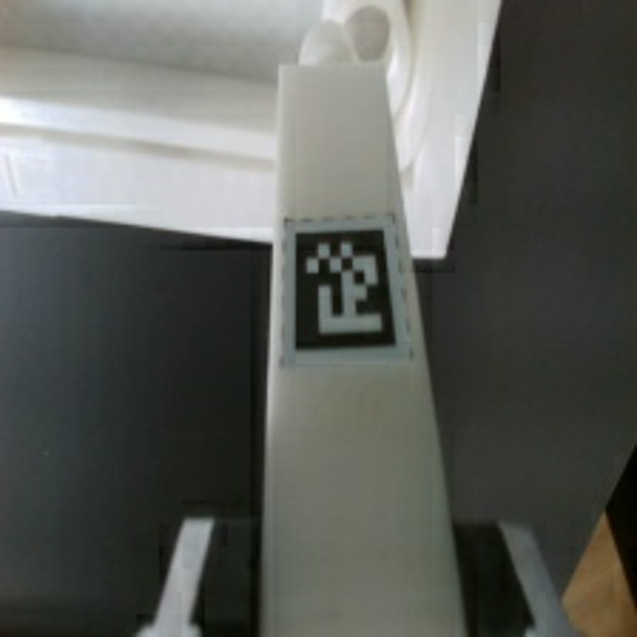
Input: What's the depth to the surface at (x=78, y=135)? Round it.
Output: 0.18 m
Input: Is the surface at (x=24, y=58) less than 0.38 m away from where the picture was taken?
Output: Yes
Input: Which is the more faraway one, the surface at (x=214, y=112) or the surface at (x=223, y=490)?
Output: The surface at (x=223, y=490)
